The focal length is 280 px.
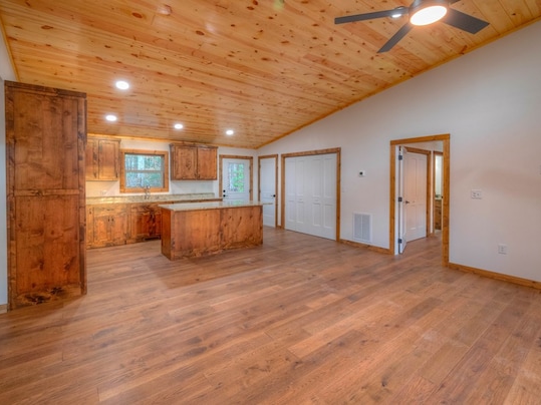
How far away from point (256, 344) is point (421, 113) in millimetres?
4485

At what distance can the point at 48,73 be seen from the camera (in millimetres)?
3774

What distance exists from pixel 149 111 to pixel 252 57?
8.04 ft

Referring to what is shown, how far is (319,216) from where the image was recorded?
6761mm

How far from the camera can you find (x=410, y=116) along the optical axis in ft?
15.8

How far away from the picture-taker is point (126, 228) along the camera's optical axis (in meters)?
5.99

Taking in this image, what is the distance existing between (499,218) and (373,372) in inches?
131

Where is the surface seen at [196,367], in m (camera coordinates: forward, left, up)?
(2.05, 0.54, -1.21)

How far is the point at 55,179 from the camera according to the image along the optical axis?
3192 millimetres

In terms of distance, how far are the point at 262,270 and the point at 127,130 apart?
14.3 feet

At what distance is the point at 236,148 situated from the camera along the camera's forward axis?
27.4 feet

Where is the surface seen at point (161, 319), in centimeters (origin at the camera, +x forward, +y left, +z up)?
(277, 107, -115)

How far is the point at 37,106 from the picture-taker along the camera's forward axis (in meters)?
3.07

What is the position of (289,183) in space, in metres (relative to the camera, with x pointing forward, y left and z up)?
(7.65, -0.54, 0.51)

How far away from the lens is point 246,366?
6.74ft

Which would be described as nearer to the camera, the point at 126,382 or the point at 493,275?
the point at 126,382

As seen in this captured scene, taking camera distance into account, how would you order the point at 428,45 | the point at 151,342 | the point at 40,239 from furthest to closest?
1. the point at 428,45
2. the point at 40,239
3. the point at 151,342

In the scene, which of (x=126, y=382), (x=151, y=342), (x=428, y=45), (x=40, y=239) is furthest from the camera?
(x=428, y=45)

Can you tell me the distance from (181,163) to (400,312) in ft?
19.5

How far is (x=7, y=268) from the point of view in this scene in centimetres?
302

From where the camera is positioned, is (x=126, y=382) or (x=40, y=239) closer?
(x=126, y=382)

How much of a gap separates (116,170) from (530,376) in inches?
274

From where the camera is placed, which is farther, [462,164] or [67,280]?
[462,164]
